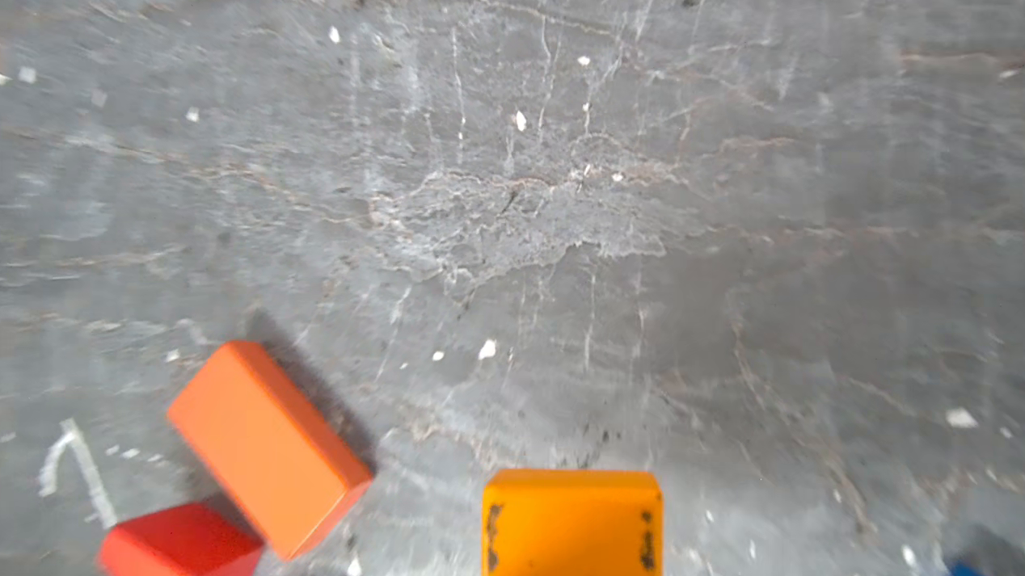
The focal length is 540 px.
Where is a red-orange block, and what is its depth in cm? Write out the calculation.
Pixel: (293, 476)
Edge pixels: (200, 370), (333, 524)
Size in the image = sqrt((333 - 200)**2 + (524 - 370)**2) = 203 px
Physical size ~ 6.1 cm
Depth = focal length * physical size / size in the image = 540 * 6.1 / 203 = 16.2 cm
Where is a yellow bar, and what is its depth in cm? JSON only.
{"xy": [573, 526], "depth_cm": 8.6}
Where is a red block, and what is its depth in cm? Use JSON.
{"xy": [175, 560], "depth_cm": 15.3}
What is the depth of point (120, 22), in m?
0.199
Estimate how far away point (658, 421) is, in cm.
16.3
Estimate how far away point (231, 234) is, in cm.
18.7
